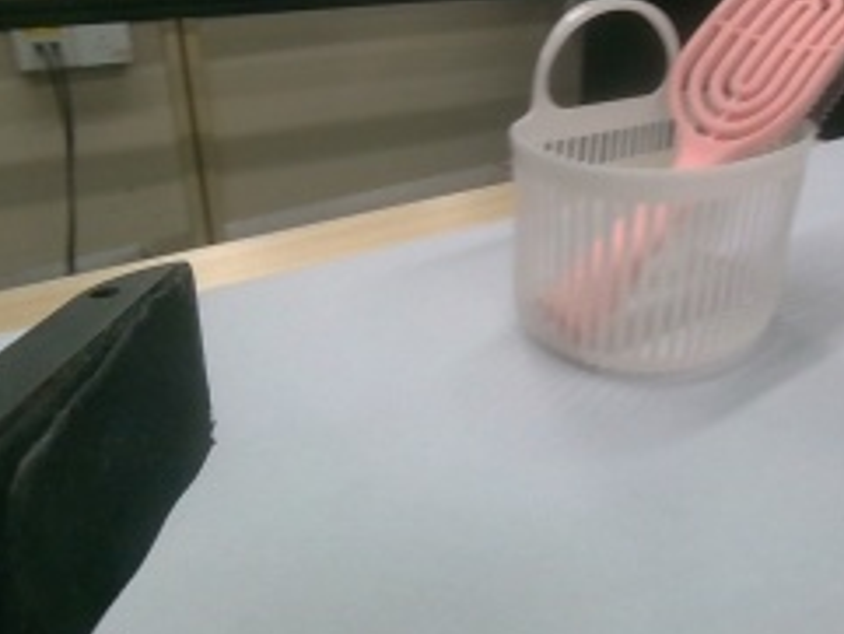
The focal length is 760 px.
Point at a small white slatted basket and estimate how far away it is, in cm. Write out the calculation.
Location: (660, 257)
Opposite edges: (512, 161), (789, 222)
Span in the image = √((789 - 512)² + (222 - 161)²) = 284 px
Real span ≈ 11.5 cm
Distance from the camera = focal length × real span / span in the image = 760 × 11.5 / 284 = 30.8 cm
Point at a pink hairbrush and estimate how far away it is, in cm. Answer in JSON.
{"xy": [772, 61], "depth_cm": 34.3}
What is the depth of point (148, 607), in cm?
21.0
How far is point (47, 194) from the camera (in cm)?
128.1
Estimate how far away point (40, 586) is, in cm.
6.1
